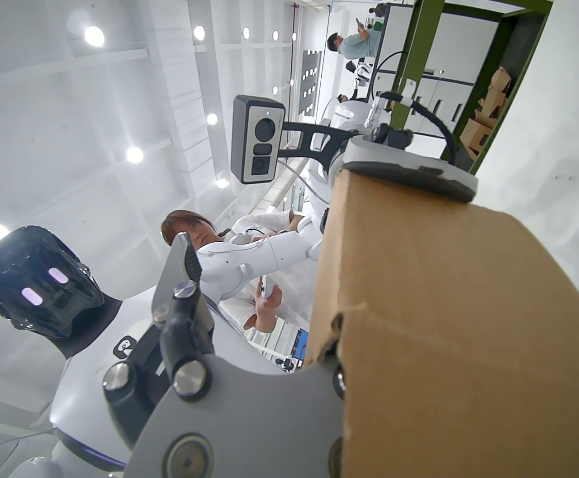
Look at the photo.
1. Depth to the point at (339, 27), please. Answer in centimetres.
507.9
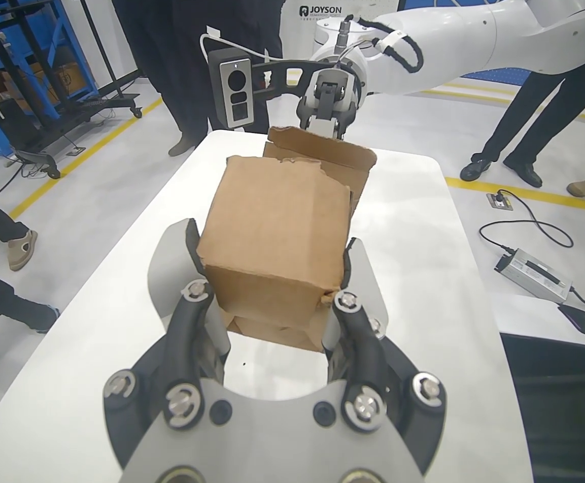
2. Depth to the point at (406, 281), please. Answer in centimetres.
38.0
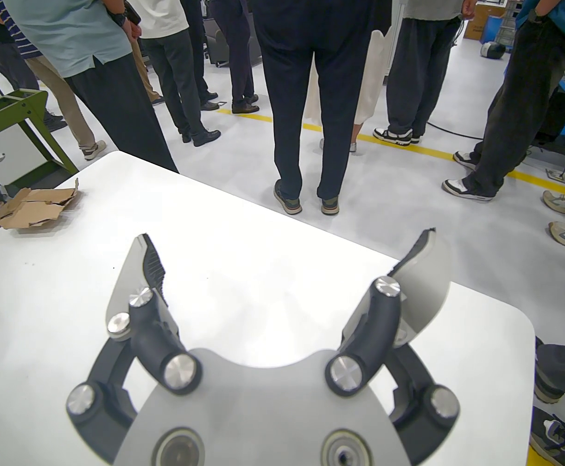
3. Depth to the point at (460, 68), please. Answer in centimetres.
272.7
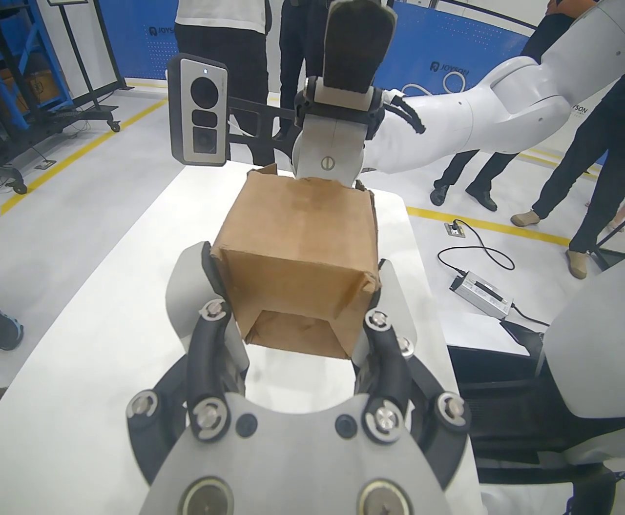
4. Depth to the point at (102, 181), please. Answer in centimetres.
150.1
